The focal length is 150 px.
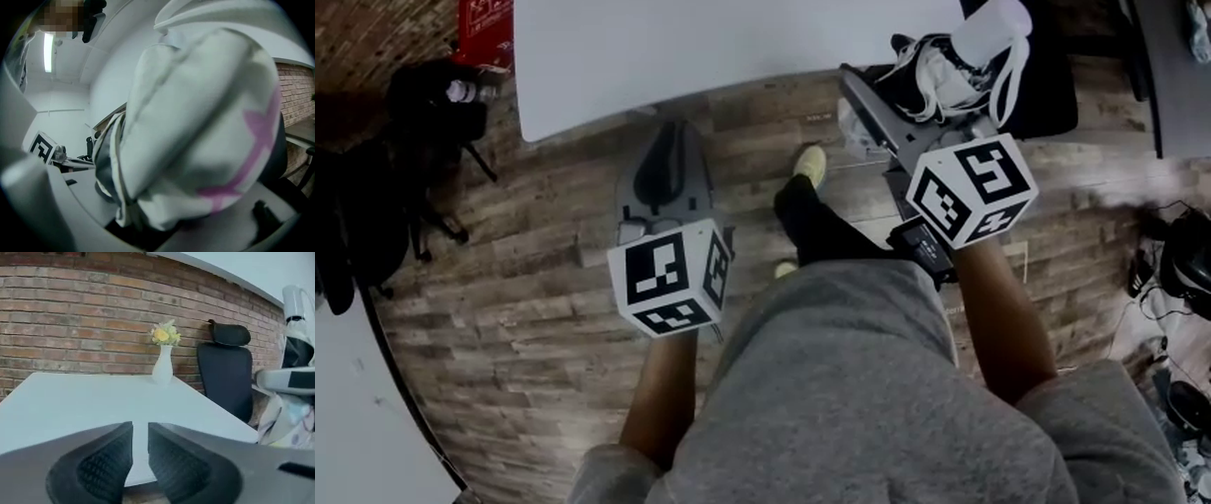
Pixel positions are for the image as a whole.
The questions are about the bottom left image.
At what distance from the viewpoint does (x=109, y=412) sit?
0.480 metres

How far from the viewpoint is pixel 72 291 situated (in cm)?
58.4

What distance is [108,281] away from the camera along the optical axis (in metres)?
0.636

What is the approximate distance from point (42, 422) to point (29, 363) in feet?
1.583

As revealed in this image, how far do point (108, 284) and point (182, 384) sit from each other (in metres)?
0.670

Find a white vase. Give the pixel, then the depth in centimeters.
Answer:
(163, 363), 75.3 centimeters

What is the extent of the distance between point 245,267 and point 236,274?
0.129 m

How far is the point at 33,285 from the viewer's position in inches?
19.36

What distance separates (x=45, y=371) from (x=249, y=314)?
5.058 feet

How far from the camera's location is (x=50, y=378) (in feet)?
2.060

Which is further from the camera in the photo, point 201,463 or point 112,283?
point 112,283

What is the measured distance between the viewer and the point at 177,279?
77.1 cm

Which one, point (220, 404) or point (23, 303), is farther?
point (220, 404)

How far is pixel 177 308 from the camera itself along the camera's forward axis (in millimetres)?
838

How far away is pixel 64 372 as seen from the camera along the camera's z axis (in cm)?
71.2

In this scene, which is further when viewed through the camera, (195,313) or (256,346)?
(256,346)

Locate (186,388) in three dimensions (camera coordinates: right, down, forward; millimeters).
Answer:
(150, 53, 792)

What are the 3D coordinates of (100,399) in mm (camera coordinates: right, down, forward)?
(-214, 87, 544)
